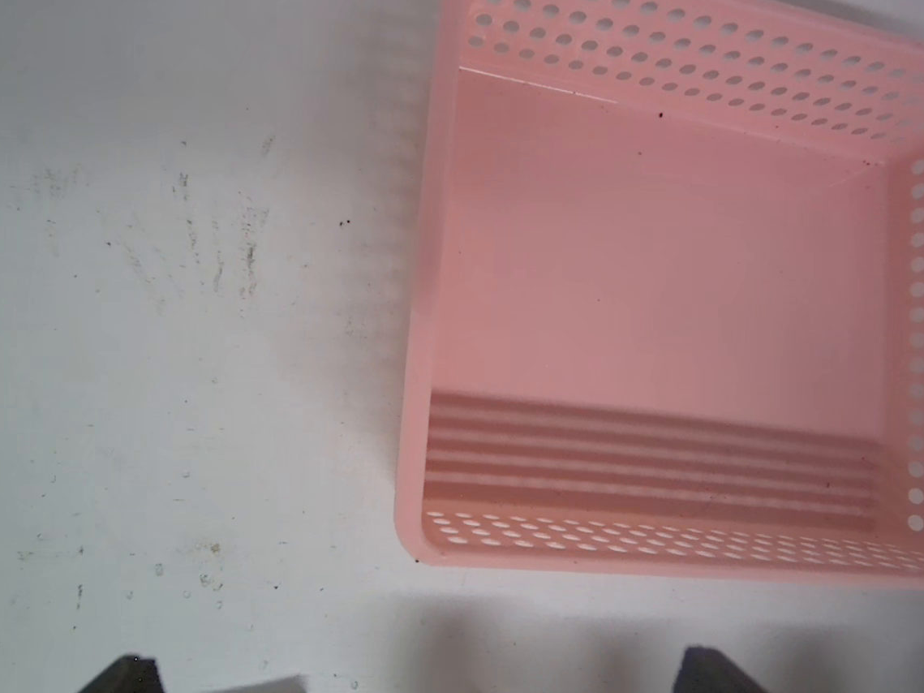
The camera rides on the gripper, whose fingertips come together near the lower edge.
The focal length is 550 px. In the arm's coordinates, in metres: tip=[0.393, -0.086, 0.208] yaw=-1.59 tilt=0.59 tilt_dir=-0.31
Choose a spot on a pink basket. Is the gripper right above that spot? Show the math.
Pink basket: pixel (732, 367)
Going straight down, the gripper lands at: (351, 508)
Gap right in the picture ≈ 0.231 m
Gap up in the picture ≈ 0.072 m
Picture right, in the arm's axes = (cos(yaw), sin(yaw)) = (cos(-1.59), sin(-1.59)) = (-0.019, -1.000)
Picture up, in the arm's axes = (-sin(yaw), cos(yaw)) = (1.000, -0.019)
Move = gap right × picture right + gap up × picture up = 0.231 × (-0.019, -1.000) + 0.072 × (1.000, -0.019) = (0.068, -0.232) m
Target = tip + move = (0.393, -0.086) + (0.068, -0.232) = (0.461, -0.318) m
Distance to move = √(0.068² + (-0.232)²) = 0.242 m
Lined up (within 0.02 m)? 0.242 ≥ 0.02, so no
